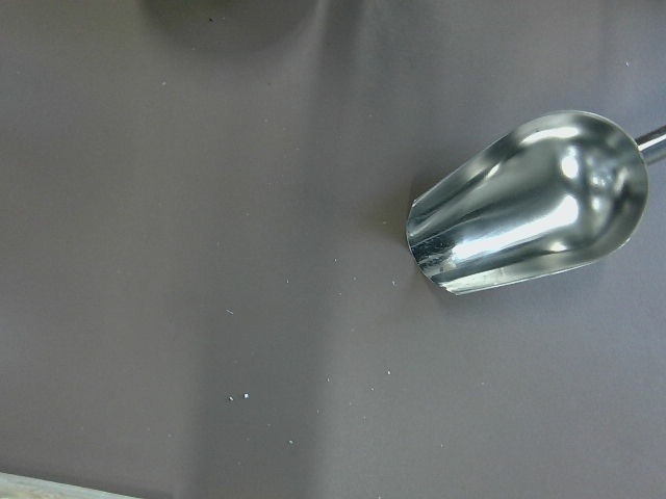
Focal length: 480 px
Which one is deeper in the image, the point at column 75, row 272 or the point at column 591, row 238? the point at column 75, row 272
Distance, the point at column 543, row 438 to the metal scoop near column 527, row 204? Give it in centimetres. 16.1 cm
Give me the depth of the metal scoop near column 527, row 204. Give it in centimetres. 31.2 cm
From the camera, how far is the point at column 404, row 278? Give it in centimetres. 34.0 cm
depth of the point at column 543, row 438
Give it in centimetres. 33.0 cm
